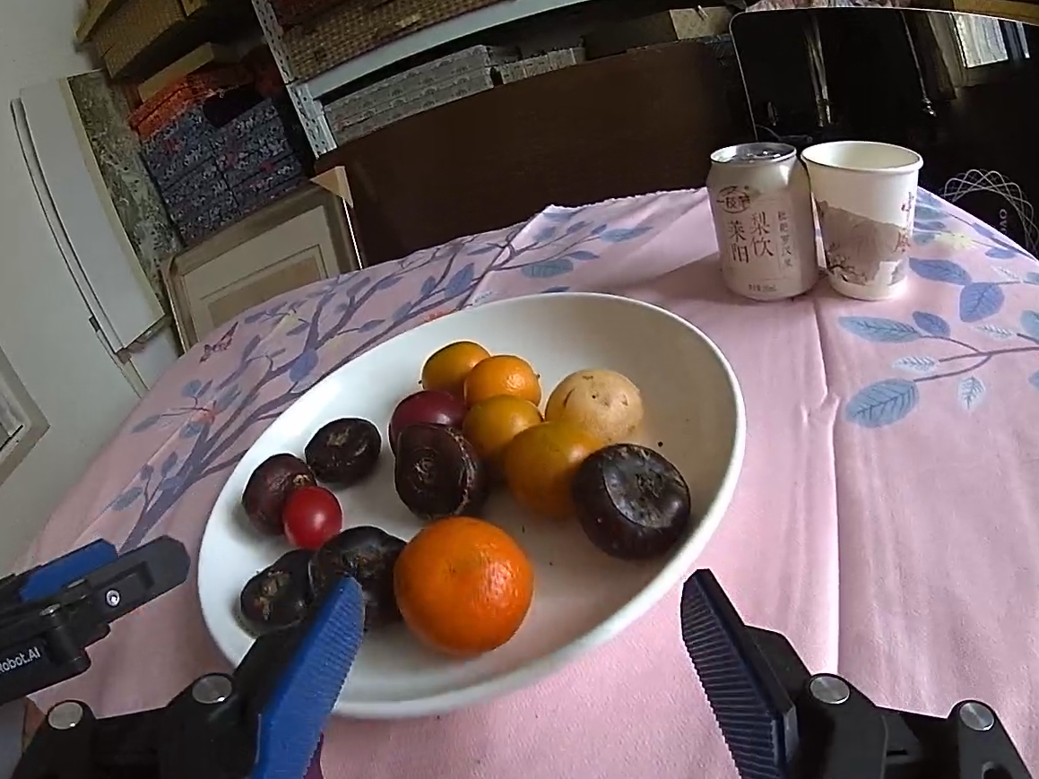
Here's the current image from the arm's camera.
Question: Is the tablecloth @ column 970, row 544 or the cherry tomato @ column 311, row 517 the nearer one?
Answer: tablecloth

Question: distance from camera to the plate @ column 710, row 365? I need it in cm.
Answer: 22.8

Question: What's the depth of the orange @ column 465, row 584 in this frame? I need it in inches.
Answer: 6.4

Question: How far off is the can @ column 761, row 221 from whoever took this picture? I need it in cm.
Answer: 27.7

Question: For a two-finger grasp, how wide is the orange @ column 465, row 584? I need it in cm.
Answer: 4.4

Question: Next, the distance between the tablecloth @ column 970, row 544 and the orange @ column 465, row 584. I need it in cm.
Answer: 17.4

